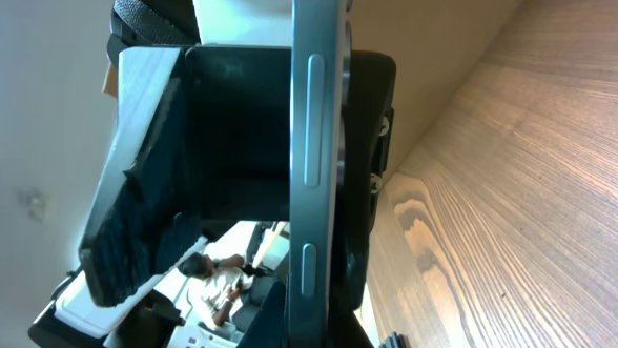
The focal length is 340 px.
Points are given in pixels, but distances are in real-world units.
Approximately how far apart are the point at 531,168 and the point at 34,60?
112.35 inches

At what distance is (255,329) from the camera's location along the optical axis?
0.215ft

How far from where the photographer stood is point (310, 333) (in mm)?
69

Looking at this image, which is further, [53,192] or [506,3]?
[53,192]

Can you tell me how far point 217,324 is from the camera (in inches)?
100.08

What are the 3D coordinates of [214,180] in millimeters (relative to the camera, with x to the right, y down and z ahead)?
(-37, 2, 134)

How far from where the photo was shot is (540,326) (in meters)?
0.380

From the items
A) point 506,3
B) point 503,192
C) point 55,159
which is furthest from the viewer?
point 55,159

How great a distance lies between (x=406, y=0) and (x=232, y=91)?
0.690 meters

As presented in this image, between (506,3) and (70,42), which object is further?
(70,42)

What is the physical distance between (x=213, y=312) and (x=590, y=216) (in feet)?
8.640

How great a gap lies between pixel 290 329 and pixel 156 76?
77mm

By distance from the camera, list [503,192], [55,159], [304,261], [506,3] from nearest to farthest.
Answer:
[304,261], [503,192], [506,3], [55,159]

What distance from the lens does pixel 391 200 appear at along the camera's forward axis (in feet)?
2.696

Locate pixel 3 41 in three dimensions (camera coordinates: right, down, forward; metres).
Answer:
(-1.973, -0.856, 2.170)

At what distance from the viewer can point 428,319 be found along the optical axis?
539 mm

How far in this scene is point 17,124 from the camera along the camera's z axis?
7.687 feet

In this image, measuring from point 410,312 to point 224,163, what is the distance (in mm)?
552

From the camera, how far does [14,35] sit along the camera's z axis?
2167 millimetres

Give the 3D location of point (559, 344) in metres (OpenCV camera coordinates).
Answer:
(0.263, 0.179, 0.356)

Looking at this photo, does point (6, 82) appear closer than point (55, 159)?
Yes

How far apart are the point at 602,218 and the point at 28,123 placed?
3.052m

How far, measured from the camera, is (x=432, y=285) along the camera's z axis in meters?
0.566
